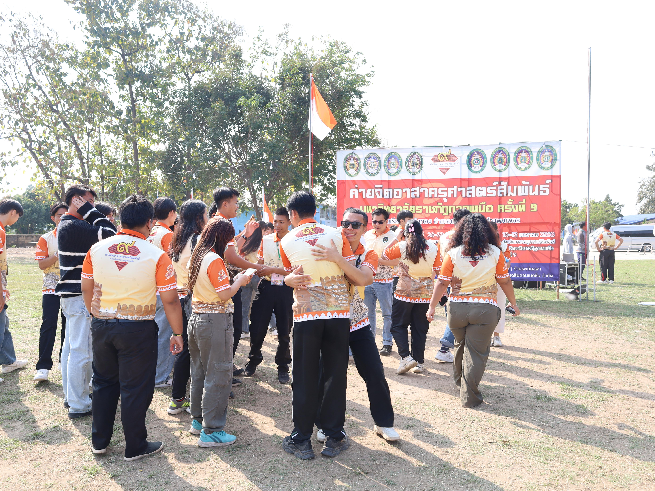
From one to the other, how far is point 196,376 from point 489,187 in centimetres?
811

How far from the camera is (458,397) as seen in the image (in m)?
4.56

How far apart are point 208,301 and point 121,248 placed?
2.43ft

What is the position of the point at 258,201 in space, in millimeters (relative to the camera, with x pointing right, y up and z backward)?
(-3726, 2379, -23426)

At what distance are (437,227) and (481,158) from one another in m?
1.77

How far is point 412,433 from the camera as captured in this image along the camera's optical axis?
3.69m

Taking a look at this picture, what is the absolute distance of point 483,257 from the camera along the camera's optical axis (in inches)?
167

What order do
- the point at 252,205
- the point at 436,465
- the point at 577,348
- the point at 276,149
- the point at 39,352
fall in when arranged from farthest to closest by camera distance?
1. the point at 252,205
2. the point at 276,149
3. the point at 577,348
4. the point at 39,352
5. the point at 436,465

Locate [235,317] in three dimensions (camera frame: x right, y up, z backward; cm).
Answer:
(-97, -75, -456)

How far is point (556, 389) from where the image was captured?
4832 mm

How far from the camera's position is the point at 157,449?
329 cm

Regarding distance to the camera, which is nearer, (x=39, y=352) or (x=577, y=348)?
(x=39, y=352)

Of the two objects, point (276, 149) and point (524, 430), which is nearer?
point (524, 430)

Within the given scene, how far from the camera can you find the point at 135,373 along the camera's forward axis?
10.0 ft

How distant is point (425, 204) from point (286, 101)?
11.9 meters

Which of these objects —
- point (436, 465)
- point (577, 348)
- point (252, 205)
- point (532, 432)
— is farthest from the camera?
point (252, 205)

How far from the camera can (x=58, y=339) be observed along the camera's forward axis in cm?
654

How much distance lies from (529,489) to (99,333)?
306 centimetres

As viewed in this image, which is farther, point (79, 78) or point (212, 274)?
point (79, 78)

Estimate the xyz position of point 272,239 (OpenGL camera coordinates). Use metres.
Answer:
(-0.68, 0.07, -5.39)

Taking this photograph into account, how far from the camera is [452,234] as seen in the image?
4574 mm

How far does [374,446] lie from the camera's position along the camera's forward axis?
11.3 ft

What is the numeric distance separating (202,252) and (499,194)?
315 inches
